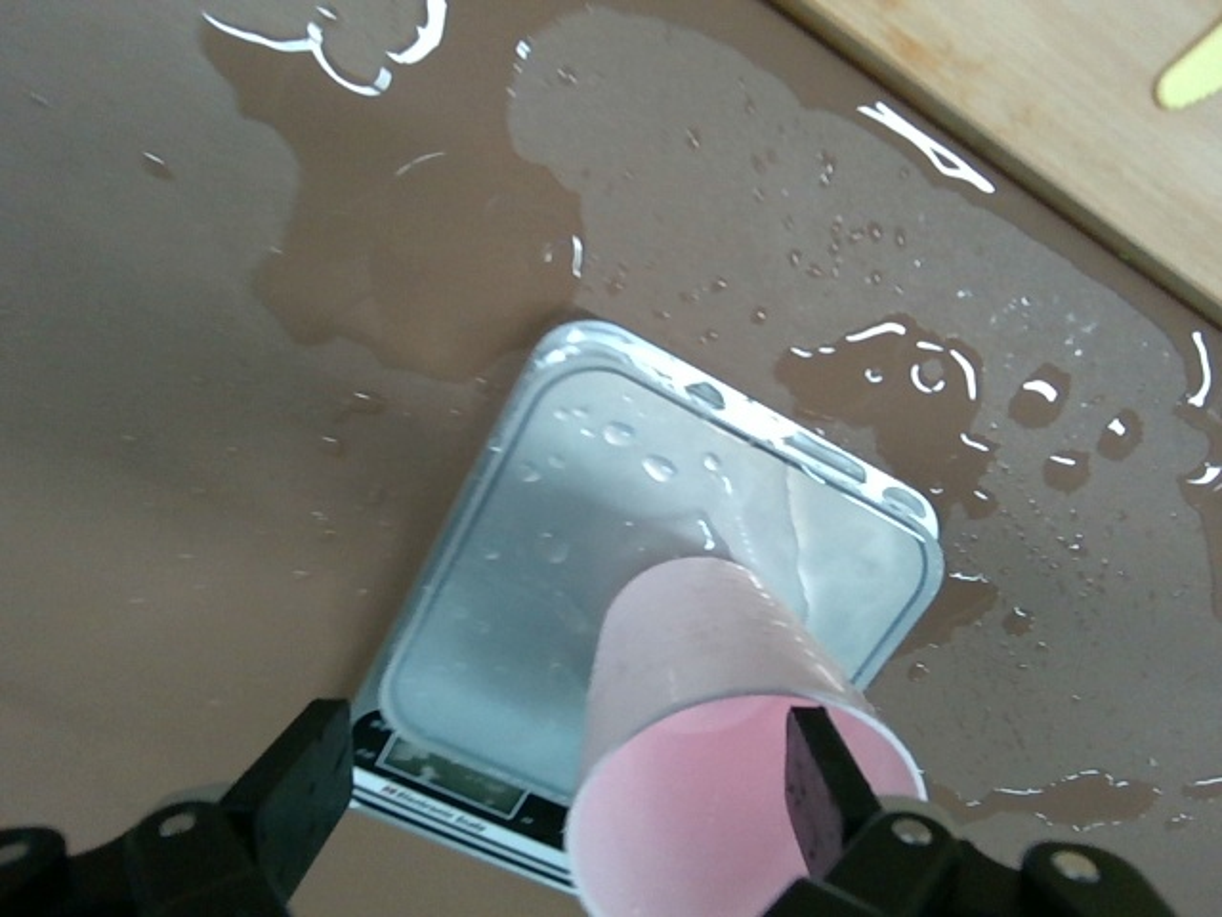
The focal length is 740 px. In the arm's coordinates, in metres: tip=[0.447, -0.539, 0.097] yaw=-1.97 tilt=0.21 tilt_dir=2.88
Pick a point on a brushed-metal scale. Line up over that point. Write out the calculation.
Brushed-metal scale: pixel (571, 572)
Where the gripper would land: (570, 746)
Offset right in the image ≈ -0.002 m
Offset up in the image ≈ 0.011 m
Image right, in the arm's axes = (cos(yaw), sin(yaw)) = (cos(-1.97), sin(-1.97)) = (-0.389, -0.921)
Image up, in the arm's axes = (-sin(yaw), cos(yaw)) = (0.921, -0.389)
Move = offset right * image right + offset up * image up = -0.002 * (-0.389, -0.921) + 0.011 * (0.921, -0.389) = (0.011, -0.002) m
New position = tip + move = (0.447, -0.539) + (0.011, -0.002) = (0.458, -0.541) m
Distance to move = sqrt(0.011^2 + (-0.002)^2) = 0.011 m
Lined up before moving (within 0.02 m)? 0.011 < 0.02, so yes
